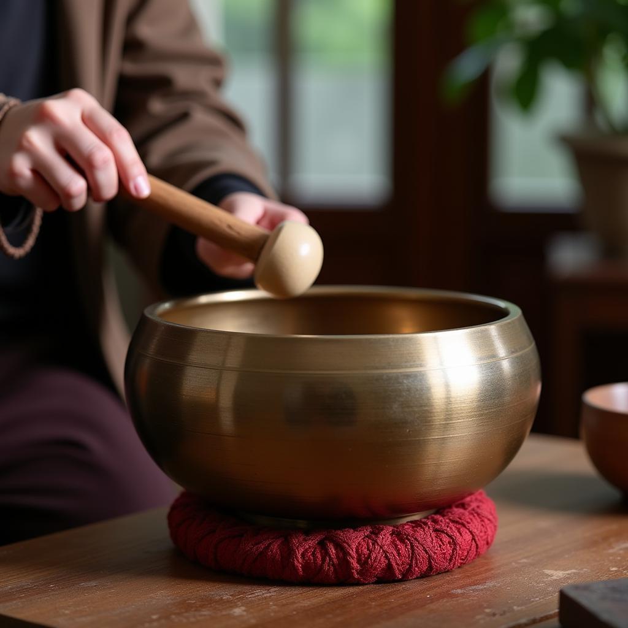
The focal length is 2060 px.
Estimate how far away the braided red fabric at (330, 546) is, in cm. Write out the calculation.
Edge pixels: (169, 534), (496, 532)
Real span ≈ 18.0 cm
Span in the image = √((496 − 169)² + (534 − 532)²) = 327 px
Depth = focal length × real span ÷ span in the image = 2060 × 18.0 ÷ 327 = 113.4 cm
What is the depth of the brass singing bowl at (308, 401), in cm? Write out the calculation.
Edge pixels: (125, 396), (540, 396)
Real span ≈ 22.5 cm
Span in the image = 540 − 125 = 415 px
Depth = focal length × real span ÷ span in the image = 2060 × 22.5 ÷ 415 = 111.7 cm
